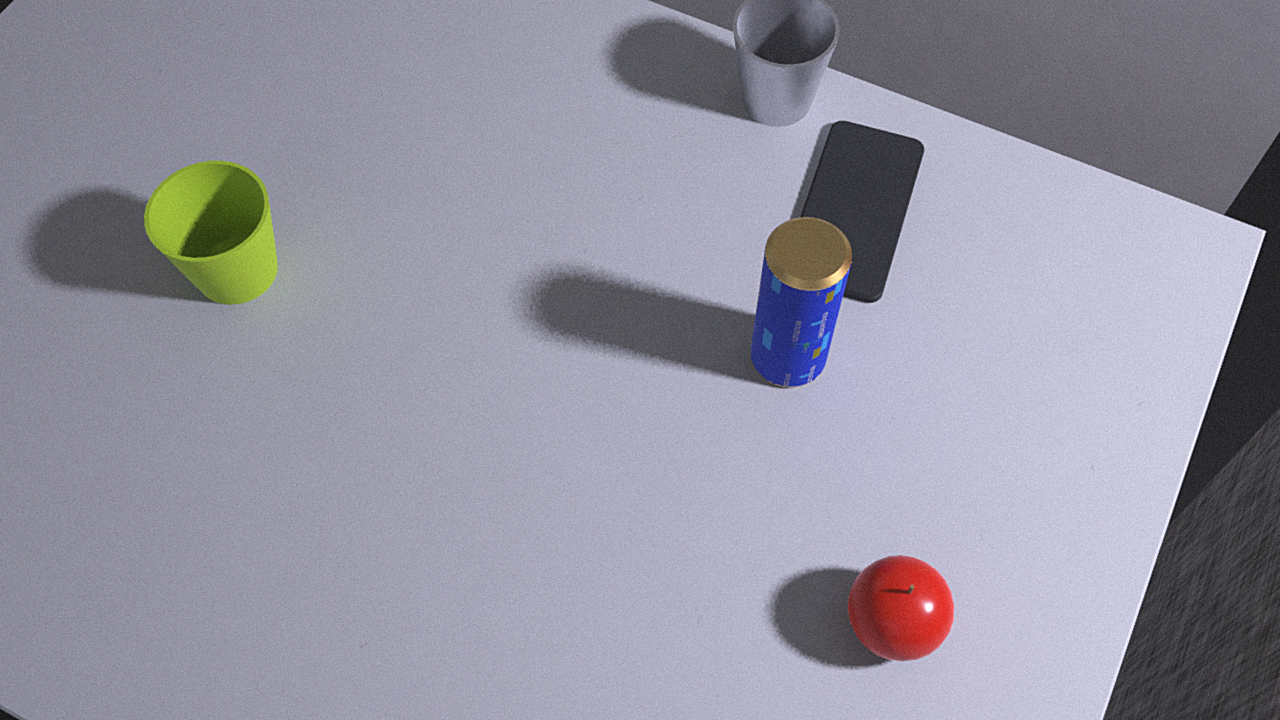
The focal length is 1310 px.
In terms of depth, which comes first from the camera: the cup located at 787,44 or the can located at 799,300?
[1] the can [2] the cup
1
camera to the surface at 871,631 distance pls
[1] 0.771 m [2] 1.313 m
1
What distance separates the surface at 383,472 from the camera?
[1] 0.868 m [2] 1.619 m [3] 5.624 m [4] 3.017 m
1
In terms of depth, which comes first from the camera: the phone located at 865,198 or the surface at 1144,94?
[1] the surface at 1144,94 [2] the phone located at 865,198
2
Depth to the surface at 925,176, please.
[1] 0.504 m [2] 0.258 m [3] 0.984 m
3
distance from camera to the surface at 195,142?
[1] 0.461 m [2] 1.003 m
2
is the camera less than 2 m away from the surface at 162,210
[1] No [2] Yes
2
